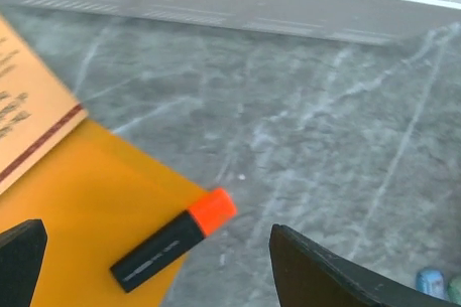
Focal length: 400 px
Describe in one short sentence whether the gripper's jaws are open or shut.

The gripper's jaws are open.

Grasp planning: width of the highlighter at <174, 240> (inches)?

1

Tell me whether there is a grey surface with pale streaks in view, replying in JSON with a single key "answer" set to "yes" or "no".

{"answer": "yes"}

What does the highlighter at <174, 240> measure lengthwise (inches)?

4

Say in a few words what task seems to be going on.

Picking up a marker-like object

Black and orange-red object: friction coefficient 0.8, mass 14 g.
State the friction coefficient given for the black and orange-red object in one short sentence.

Its friction coefficient is given as 0.8.

